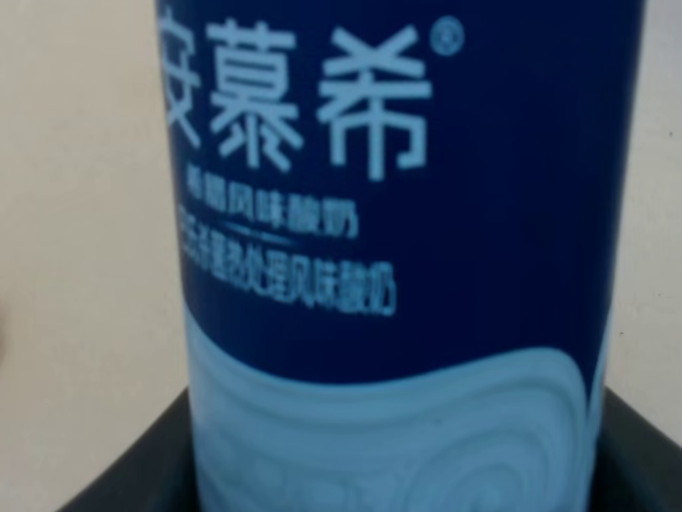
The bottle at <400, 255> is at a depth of 0.07 meters.
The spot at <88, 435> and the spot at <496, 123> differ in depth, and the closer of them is the spot at <496, 123>.
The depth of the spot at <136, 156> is 0.41 meters.
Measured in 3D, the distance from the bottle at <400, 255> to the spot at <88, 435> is 0.34 meters.
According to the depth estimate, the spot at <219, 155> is 0.07 meters from the camera.
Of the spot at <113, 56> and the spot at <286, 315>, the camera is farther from the spot at <113, 56>.
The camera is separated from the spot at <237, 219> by 0.07 meters.
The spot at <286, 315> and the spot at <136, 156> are 0.36 meters apart.
